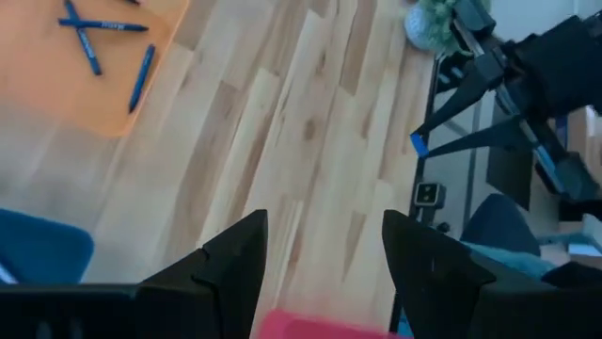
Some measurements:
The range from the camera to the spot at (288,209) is 17.7 inches.
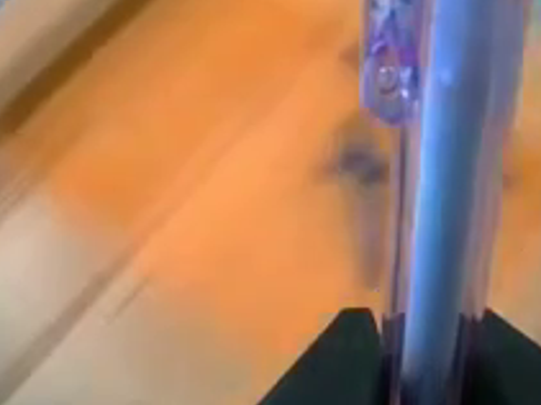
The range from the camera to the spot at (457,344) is 3.5 inches.
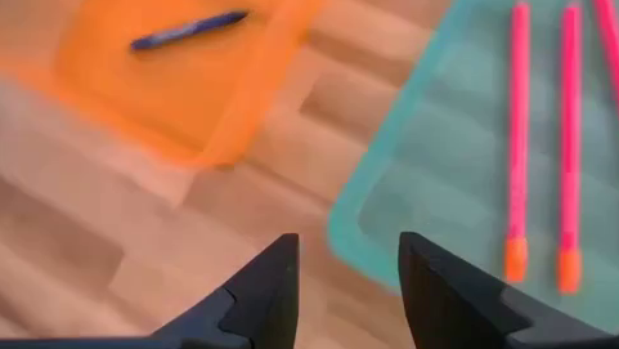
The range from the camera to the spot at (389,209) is 10.5 inches.
